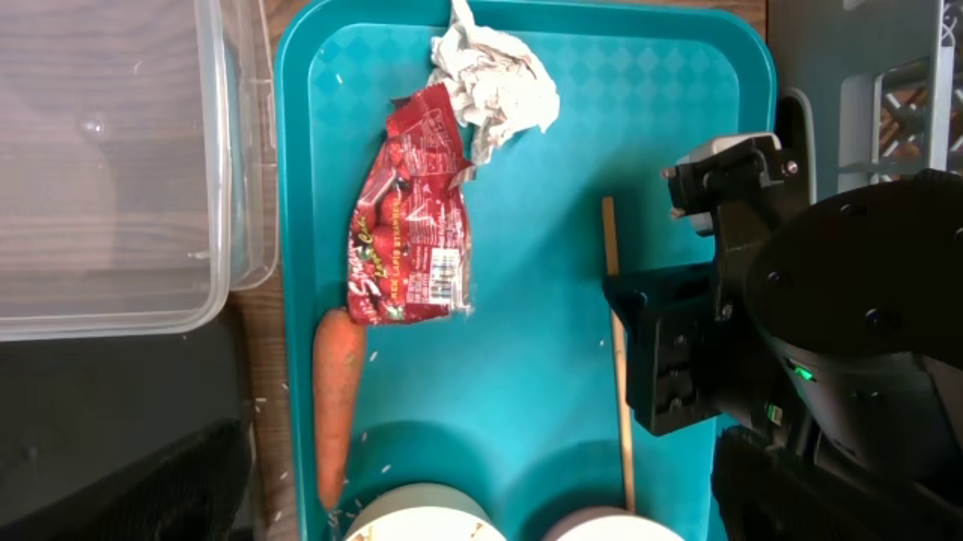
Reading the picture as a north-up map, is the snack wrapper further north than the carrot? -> yes
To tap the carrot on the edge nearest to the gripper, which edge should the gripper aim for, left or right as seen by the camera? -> right
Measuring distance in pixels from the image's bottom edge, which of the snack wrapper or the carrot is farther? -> the snack wrapper
